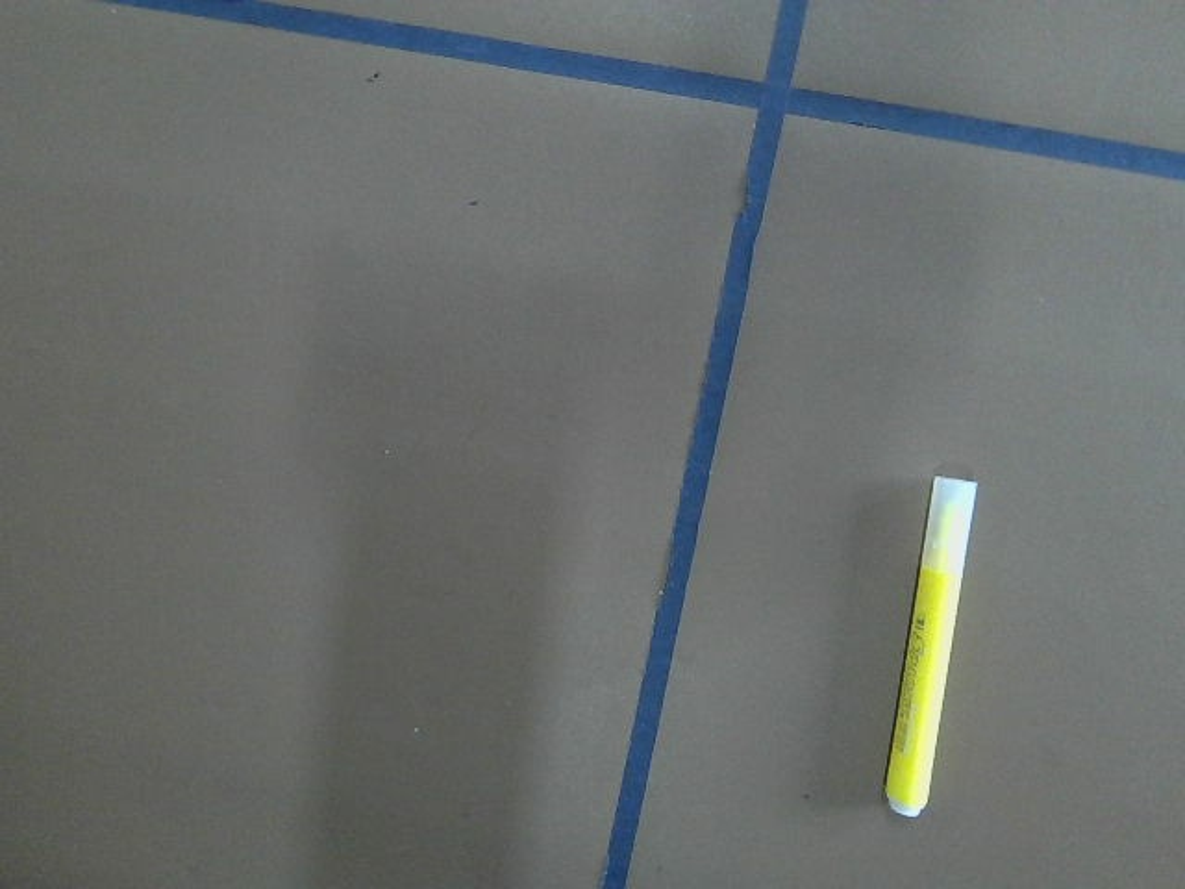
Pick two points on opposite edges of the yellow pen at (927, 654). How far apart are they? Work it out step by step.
True size ≈ 13.4 cm
Edges: (903, 813), (955, 478)
Apparent size = sqrt((955 - 903)^2 + (813 - 478)^2) = 339 px
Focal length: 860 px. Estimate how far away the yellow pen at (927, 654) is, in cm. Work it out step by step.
Distance = focal length * true size / apparent size = 860 * 13.4 / 339 = 34.0 cm
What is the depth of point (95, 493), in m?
0.364
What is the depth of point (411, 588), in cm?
35.5
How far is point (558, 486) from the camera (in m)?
0.348
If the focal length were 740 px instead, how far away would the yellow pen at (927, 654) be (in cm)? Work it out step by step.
Distance = focal length * true size / apparent size = 740 * 13.4 / 339 = 29.3 cm
